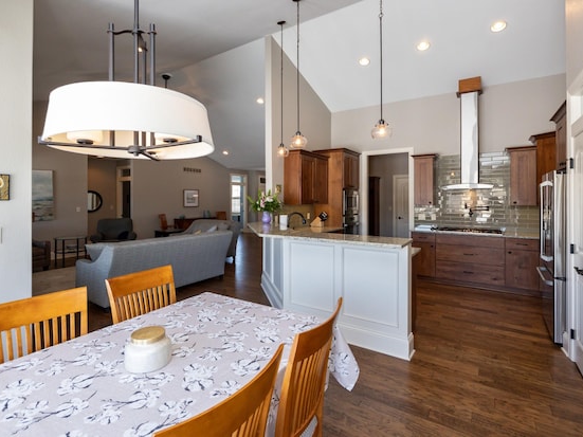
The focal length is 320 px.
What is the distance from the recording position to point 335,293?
324 cm

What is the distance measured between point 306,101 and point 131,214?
6.39 metres

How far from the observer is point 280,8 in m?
4.03

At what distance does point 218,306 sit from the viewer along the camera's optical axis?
6.39ft

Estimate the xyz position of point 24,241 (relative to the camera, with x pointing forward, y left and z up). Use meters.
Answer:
(2.46, 2.12, -0.18)

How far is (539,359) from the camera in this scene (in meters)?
2.78

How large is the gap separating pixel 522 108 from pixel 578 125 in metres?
3.24

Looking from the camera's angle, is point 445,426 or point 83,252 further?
point 83,252

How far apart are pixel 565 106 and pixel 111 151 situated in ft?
11.8

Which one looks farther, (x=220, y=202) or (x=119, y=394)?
(x=220, y=202)

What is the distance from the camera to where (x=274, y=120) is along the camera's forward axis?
17.0 ft

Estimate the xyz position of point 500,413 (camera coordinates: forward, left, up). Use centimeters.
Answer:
(209, -137, -127)

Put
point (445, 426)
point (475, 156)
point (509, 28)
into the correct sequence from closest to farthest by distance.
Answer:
point (445, 426) < point (509, 28) < point (475, 156)

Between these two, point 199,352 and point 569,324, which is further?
point 569,324

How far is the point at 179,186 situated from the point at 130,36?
7000mm

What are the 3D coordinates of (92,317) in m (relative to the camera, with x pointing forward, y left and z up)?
(3.73, 2.38, -1.19)

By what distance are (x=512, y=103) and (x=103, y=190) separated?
1123cm

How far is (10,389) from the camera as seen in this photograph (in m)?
1.05

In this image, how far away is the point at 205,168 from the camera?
37.5 ft

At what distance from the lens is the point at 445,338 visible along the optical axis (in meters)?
3.19

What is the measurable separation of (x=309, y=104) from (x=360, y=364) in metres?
4.84

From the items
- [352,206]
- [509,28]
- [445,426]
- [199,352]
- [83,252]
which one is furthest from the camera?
[83,252]

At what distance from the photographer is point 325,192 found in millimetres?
6127
